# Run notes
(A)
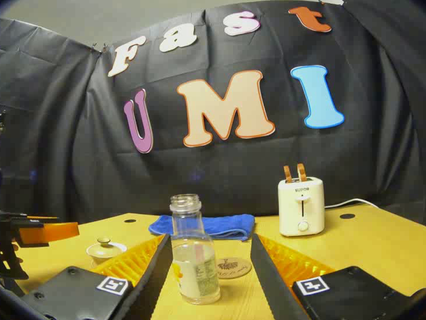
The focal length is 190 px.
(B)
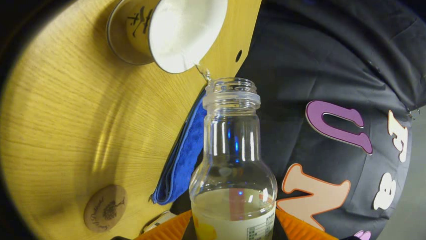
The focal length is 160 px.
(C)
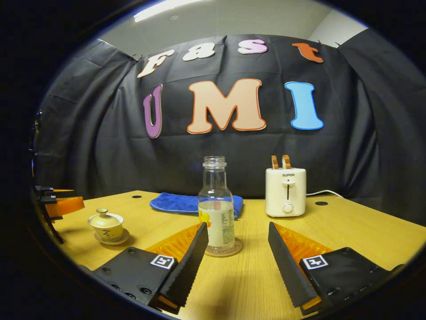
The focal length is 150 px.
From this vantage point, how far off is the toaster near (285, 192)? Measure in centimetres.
34.9

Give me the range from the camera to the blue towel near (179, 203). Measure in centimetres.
48.9

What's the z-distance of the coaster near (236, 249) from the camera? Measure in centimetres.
21.8

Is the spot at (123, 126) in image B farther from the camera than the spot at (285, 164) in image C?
No

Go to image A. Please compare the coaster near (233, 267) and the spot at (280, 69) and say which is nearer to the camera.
coaster near (233, 267)

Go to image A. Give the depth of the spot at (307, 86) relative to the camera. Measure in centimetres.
62.5

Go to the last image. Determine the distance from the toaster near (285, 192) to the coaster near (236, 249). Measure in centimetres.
23.1

